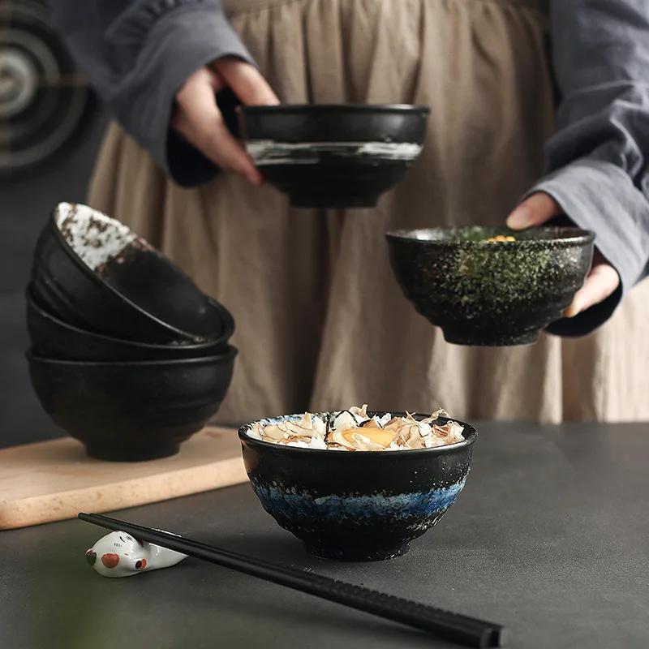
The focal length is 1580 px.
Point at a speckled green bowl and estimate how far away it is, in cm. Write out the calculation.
Location: (490, 278)
Opposite edges: (396, 277), (584, 278)
Apparent span = √((584 − 396)² + (278 − 277)²) = 188 px
Actual span ≈ 11.7 cm
Distance from the camera = focal length × actual span ÷ apparent span = 1580 × 11.7 ÷ 188 = 98.3 cm
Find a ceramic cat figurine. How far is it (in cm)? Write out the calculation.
Location: (129, 556)
Opposite edges: (86, 554), (186, 557)
Apparent span = √((186 − 86)² + (557 − 554)²) = 100 px
Actual span ≈ 5.1 cm
Distance from the camera = focal length × actual span ÷ apparent span = 1580 × 5.1 ÷ 100 = 80.6 cm
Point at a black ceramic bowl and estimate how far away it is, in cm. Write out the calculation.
Location: (355, 492)
Opposite edges: (253, 489), (456, 496)
Apparent span = √((456 − 253)² + (496 − 489)²) = 203 px
Actual span ≈ 10.4 cm
Distance from the camera = focal length × actual span ÷ apparent span = 1580 × 10.4 ÷ 203 = 80.9 cm
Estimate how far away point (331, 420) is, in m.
0.882
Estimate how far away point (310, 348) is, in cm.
132.0
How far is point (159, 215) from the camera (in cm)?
134.4
